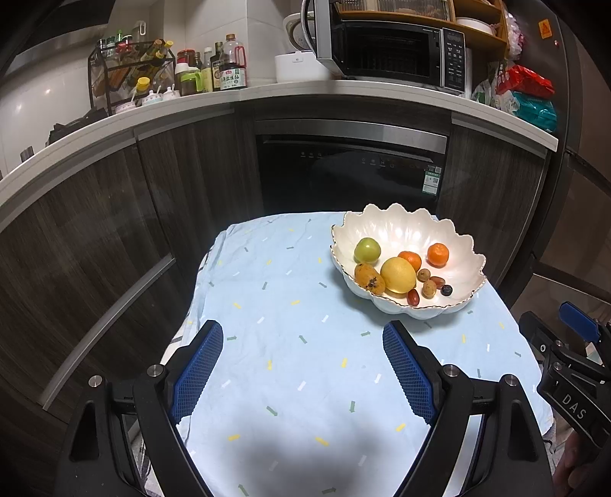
I need to know: is the point at [248, 281] over 960mm from the camera? Answer yes or no. no
Give me the depth of the point at [354, 203]. Measure in millimeters. 707mm
By what amount is the point at [268, 70] deeper than the point at [471, 150]? Measure in millimeters. 267mm
What's the distance between the point at [159, 202] and the point at [396, 246]? Measure in millimeters. 558mm
At what distance from the camera does the point at [159, 202] appear? Measure in millimeters. 489mm
Distance of the point at [396, 246] from the lens? Measure in millimeters. 457mm
How far back from the lens is the point at [486, 187]? Measure in millimeters. 481mm
